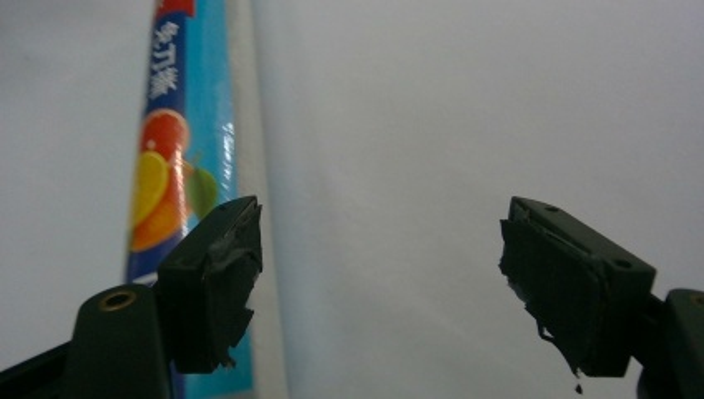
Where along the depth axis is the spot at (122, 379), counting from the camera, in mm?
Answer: 49
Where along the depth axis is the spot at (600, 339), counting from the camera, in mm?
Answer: 67
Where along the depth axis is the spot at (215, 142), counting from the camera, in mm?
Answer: 151
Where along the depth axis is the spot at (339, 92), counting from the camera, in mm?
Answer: 230
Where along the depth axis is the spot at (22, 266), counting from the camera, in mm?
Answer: 194
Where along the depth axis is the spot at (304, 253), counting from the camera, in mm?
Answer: 182
